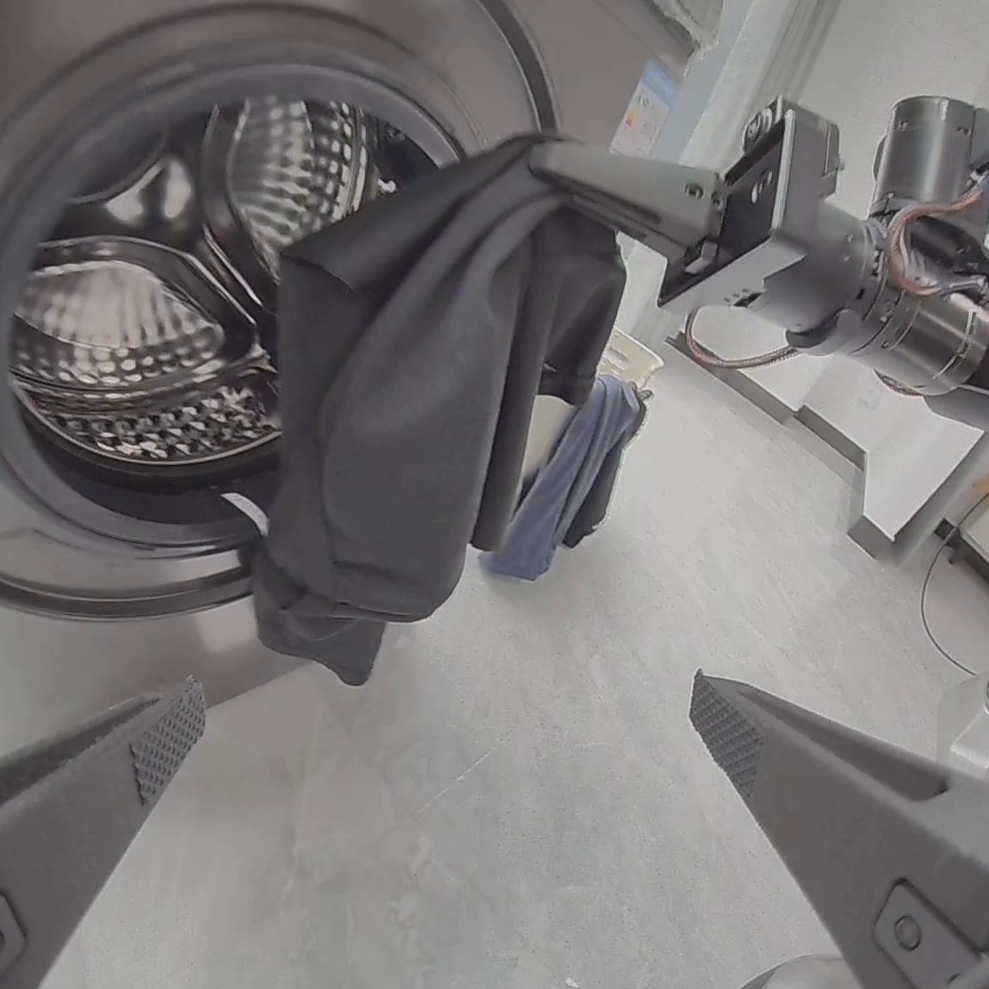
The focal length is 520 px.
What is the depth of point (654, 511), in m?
1.191
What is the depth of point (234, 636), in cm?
44.2
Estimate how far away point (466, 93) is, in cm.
25.7
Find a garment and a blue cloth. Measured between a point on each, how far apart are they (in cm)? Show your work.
Garment: pixel (408, 383), depth ≈ 18.5 cm
Blue cloth: pixel (566, 471), depth ≈ 74.5 cm
Gap across the image ≈ 21.6 cm
Depth gap = 74.5 − 18.5 = 56.0 cm
Total distance = √(gap across the image² + depth gap²) = √(21.6² + 56.0²) = 60.0 cm
